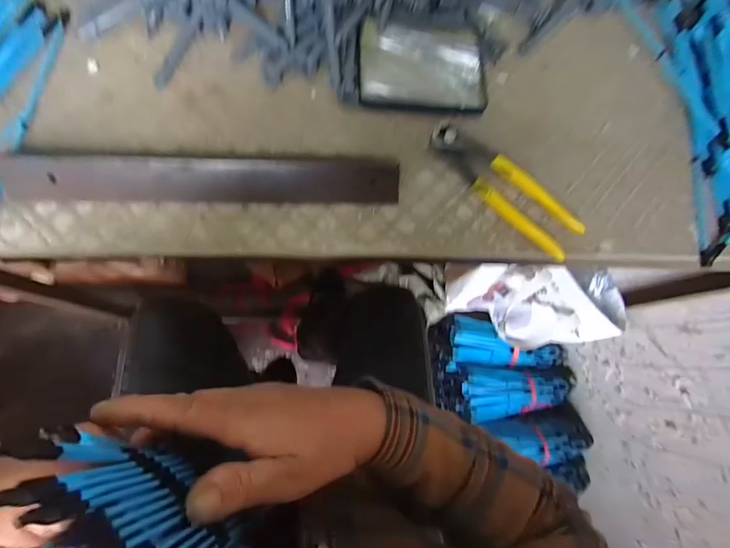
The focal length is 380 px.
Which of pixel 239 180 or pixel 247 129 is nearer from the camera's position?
pixel 239 180

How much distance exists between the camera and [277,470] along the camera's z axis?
0.195 m

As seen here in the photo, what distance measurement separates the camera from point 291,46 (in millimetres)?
356

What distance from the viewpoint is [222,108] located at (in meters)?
0.354

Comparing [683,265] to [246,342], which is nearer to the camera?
[683,265]

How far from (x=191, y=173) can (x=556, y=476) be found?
99.1cm

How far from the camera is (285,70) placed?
0.356m

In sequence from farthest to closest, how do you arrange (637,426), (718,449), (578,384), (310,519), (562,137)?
(578,384) > (637,426) > (718,449) > (562,137) > (310,519)

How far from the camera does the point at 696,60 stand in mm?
411

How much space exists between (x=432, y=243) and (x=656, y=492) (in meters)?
0.742

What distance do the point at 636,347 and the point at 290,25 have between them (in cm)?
83.3

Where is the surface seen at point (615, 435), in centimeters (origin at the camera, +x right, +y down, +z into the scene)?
(53.4, 34.4, 80.6)

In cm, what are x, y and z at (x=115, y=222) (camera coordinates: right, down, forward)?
(-20.7, -4.3, 31.4)

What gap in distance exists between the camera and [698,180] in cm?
39.6

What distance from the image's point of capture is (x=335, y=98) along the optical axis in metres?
0.365

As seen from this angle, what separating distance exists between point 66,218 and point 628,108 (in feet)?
1.789

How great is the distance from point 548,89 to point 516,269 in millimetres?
393

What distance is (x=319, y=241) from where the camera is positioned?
0.333 m

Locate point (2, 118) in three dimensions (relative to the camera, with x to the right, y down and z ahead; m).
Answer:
(-0.312, -0.133, 0.326)

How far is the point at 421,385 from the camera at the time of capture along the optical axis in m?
0.501

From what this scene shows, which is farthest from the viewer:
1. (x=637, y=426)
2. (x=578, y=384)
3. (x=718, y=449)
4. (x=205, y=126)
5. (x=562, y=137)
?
(x=578, y=384)

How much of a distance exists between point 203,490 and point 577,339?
71.1cm

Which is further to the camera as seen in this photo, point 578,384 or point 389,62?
point 578,384
